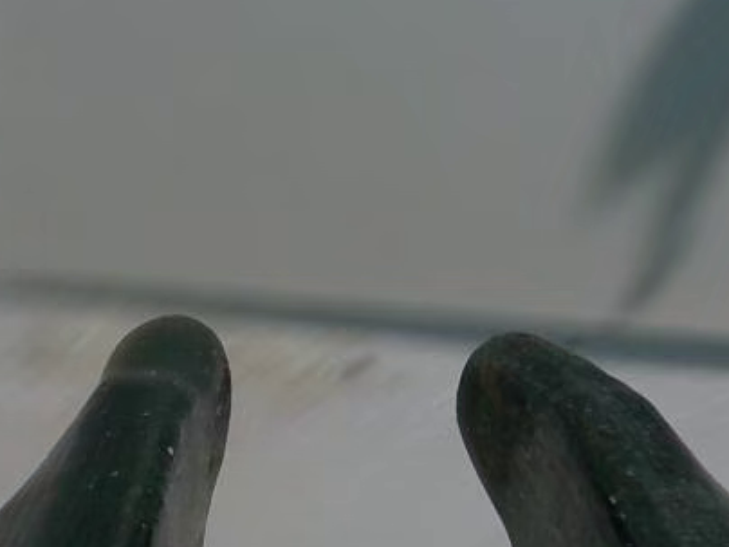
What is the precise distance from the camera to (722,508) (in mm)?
66

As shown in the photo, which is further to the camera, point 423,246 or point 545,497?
point 423,246

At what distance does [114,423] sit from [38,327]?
127 mm

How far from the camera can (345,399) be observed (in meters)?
0.202

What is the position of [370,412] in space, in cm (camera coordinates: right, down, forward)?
(0.2, 3.8, 20.5)

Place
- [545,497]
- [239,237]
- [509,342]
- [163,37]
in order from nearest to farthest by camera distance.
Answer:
1. [545,497]
2. [509,342]
3. [163,37]
4. [239,237]

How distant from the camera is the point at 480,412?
0.099m

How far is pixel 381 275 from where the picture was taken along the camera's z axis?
0.186 metres

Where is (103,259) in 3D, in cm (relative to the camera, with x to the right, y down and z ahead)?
(-6.3, -0.4, 17.4)

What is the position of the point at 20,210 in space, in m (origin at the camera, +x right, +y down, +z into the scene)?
(-0.080, -0.015, 0.166)

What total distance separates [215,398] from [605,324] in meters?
0.137

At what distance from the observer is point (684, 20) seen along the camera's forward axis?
0.544ft

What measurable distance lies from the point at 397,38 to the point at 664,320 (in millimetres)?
104

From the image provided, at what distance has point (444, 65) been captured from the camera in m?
0.164

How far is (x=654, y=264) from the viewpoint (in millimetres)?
193

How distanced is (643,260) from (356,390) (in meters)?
0.080

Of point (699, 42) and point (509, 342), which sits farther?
point (699, 42)

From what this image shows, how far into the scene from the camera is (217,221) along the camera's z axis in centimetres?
17.3

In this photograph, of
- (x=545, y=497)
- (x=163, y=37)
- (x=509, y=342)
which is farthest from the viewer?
(x=163, y=37)

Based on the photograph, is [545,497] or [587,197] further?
[587,197]

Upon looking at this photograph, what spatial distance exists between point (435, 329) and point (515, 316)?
0.067 feet

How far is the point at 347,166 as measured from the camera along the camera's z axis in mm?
172

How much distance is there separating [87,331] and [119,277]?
0.018 m
